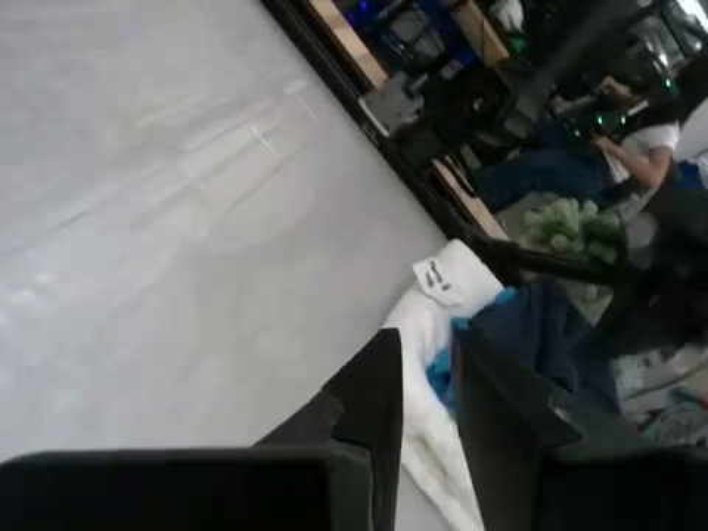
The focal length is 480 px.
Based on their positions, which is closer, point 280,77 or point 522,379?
point 522,379

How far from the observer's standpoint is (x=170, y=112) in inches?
13.60

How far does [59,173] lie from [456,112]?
15.51 inches

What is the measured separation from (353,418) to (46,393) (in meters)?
0.20

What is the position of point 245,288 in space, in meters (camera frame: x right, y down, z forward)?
(-0.071, 0.015, 0.320)

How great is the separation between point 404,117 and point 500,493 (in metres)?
0.58

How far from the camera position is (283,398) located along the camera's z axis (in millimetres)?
300

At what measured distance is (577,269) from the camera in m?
0.57

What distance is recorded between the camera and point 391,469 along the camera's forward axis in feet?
0.25

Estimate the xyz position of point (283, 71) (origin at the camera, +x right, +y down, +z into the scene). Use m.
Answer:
(-0.071, -0.198, 0.494)

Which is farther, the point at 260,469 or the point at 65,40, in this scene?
the point at 65,40

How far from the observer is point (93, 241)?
0.26 metres

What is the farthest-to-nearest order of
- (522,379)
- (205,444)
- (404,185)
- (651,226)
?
(404,185), (651,226), (205,444), (522,379)

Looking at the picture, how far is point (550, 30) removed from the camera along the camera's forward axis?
47.1cm

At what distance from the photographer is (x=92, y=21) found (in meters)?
0.33

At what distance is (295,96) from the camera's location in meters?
0.49

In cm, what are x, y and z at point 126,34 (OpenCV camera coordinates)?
(-16.2, -16.5, 35.0)

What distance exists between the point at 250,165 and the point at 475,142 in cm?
27.3

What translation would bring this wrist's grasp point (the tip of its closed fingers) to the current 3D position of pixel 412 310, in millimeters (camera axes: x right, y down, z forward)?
(31, 16, 276)

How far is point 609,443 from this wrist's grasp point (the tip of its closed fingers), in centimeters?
5.4

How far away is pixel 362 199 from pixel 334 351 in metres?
0.19

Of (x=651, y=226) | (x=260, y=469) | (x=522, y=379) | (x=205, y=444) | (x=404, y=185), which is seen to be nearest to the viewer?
(x=260, y=469)

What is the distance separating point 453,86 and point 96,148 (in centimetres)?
37.7

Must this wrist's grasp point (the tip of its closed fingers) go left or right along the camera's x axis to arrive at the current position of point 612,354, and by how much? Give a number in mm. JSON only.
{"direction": "right", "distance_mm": 184}

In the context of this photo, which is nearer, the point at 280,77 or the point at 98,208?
the point at 98,208

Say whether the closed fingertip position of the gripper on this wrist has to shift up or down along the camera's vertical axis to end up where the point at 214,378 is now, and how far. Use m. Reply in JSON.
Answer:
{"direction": "down", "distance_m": 0.043}

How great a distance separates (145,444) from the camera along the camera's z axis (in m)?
0.23
